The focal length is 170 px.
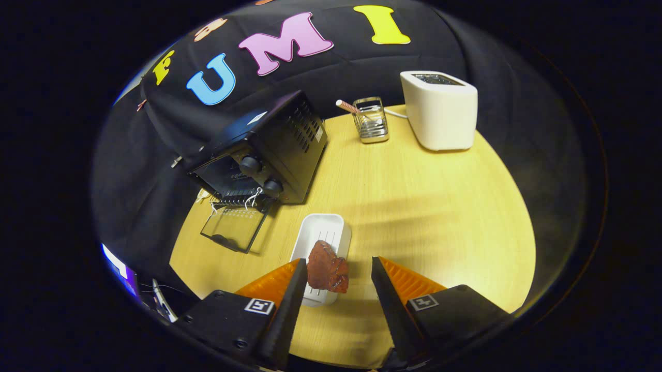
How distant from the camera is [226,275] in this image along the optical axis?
283 millimetres

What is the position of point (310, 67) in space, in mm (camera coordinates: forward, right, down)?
(473, -100, -555)

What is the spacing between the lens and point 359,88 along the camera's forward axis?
543 mm

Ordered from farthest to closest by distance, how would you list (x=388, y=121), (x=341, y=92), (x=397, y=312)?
(x=341, y=92), (x=388, y=121), (x=397, y=312)

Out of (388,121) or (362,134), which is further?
(388,121)

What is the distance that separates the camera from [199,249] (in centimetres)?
37.3

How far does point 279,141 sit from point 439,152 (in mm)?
330

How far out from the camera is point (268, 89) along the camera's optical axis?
55.0 cm

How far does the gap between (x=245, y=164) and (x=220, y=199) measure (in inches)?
11.74

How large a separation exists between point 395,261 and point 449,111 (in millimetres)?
297

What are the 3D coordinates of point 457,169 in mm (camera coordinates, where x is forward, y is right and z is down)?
(272, 244, -55)

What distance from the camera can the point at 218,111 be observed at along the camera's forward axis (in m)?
0.604

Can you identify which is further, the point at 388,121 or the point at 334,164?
the point at 388,121

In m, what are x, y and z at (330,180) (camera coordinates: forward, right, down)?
(0.363, -0.012, -0.031)

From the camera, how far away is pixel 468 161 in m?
0.274

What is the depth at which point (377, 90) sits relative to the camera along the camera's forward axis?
0.542m

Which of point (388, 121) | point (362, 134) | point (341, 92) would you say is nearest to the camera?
point (362, 134)

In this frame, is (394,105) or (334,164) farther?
(394,105)

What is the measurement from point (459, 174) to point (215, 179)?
62.4 cm

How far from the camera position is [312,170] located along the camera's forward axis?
0.369 meters

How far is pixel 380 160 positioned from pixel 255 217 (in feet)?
1.081

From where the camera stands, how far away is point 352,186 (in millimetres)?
331

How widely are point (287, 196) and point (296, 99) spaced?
243 mm
